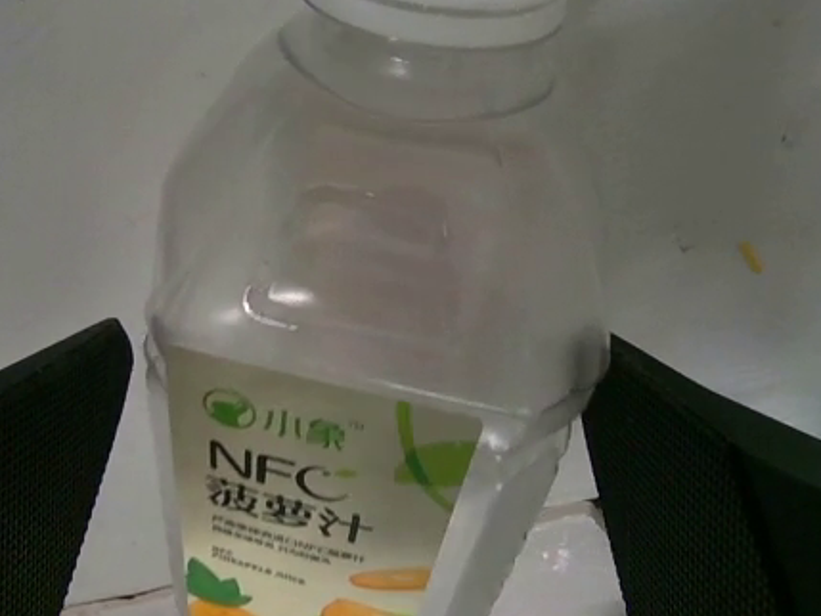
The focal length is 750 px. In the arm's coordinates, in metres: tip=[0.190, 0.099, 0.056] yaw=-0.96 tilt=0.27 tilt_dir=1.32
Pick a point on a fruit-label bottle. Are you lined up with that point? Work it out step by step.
Fruit-label bottle: pixel (376, 356)
Going straight down, the gripper lands at: (351, 335)
Error right in the picture ≈ 0.010 m
Error up in the picture ≈ 0.022 m (as if seen from straight overhead; perspective puts the point's pixel below the landing spot)
Picture right, in the arm's axes = (cos(yaw), sin(yaw)) = (cos(-0.96), sin(-0.96)) = (0.574, -0.819)
Picture up, in the arm's axes = (-sin(yaw), cos(yaw)) = (0.819, 0.574)
Move = error right × picture right + error up × picture up = 0.010 × (0.574, -0.819) + 0.022 × (0.819, 0.574) = (0.024, 0.004) m
Target = tip + move = (0.190, 0.099) + (0.024, 0.004) = (0.214, 0.103) m
Distance to move = √(0.024² + 0.004²) = 0.024 m
Lined up (within 0.02 m)? 0.024 ≥ 0.02, so no
